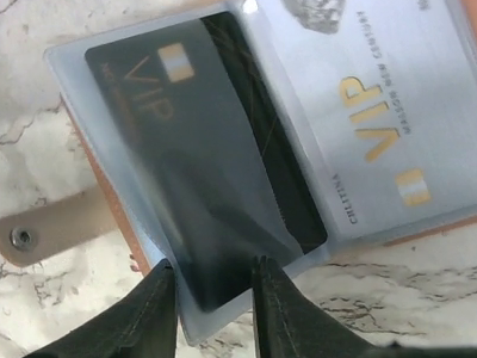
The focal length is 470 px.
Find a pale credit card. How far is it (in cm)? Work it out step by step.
Location: (384, 92)
Edges: (286, 118), (475, 45)
Size in pixels = √((475 - 286)² + (118 - 45)²) = 203 px
Actual size ≈ 5.9 cm
Distance from the camera = focal length · actual size / size in pixels = 470 · 5.9 / 203 = 13.7 cm
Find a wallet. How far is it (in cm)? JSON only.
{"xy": [347, 98], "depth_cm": 14.4}
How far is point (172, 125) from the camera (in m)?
0.133
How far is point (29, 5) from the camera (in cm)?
19.6
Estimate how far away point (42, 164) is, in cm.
21.7
